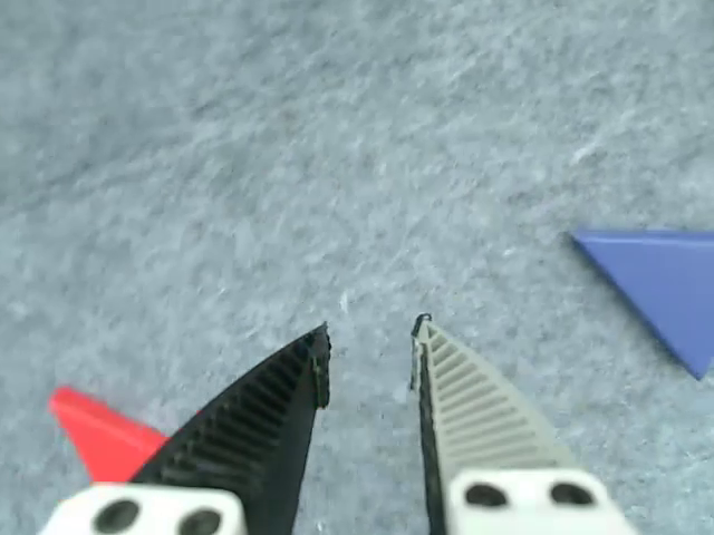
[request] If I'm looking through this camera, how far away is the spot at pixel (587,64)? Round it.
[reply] From where the picture was taken, the spot at pixel (587,64) is about 0.13 m away.
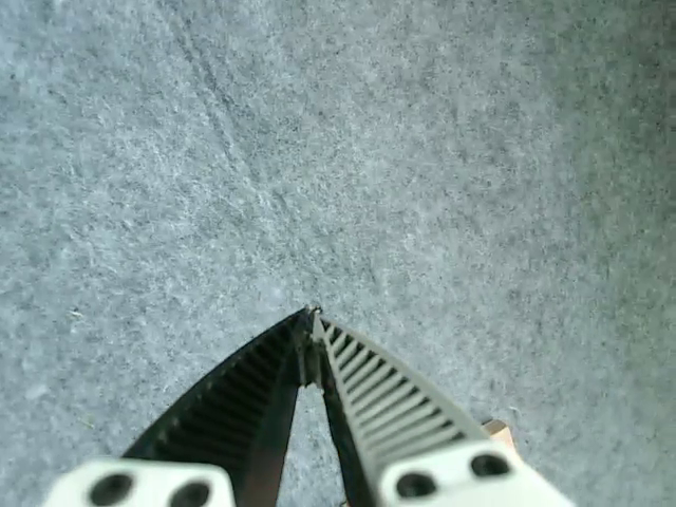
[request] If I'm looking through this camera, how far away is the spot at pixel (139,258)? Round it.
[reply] From where the picture was taken, the spot at pixel (139,258) is about 0.17 m away.
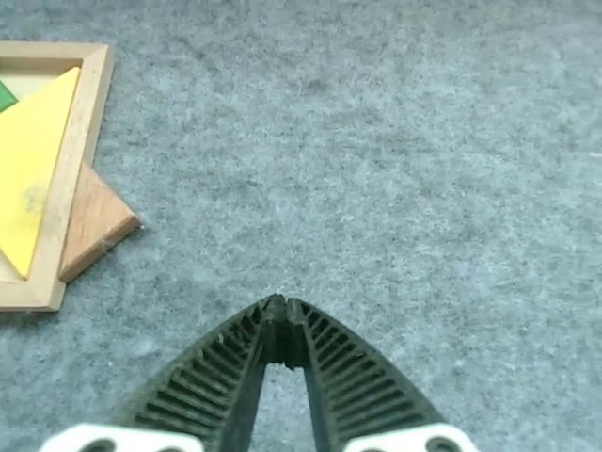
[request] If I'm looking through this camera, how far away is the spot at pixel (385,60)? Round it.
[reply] From where the picture was taken, the spot at pixel (385,60) is about 0.21 m away.
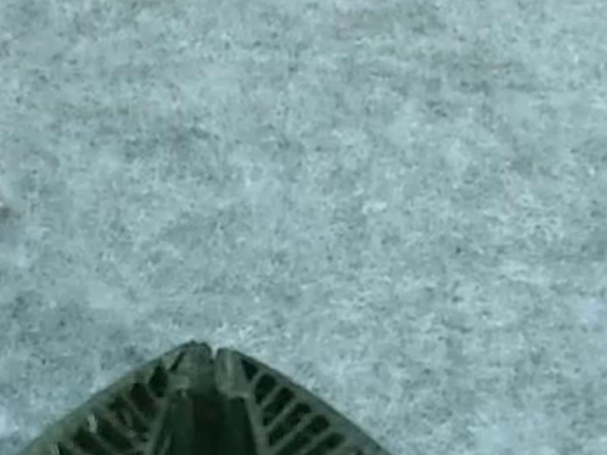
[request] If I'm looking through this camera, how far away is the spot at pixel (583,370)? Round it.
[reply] From where the picture was taken, the spot at pixel (583,370) is about 0.17 m away.
